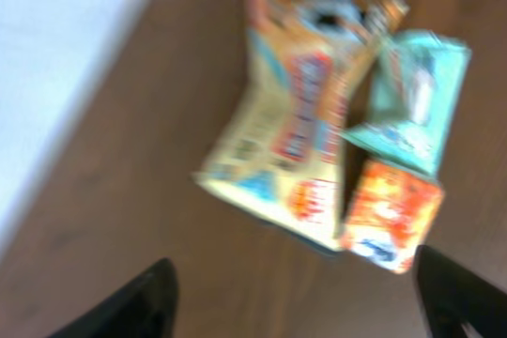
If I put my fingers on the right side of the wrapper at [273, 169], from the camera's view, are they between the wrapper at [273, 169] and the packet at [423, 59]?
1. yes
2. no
1
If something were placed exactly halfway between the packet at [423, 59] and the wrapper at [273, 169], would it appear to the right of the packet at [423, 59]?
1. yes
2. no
2
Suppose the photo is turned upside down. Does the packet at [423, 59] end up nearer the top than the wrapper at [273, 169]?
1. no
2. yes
1
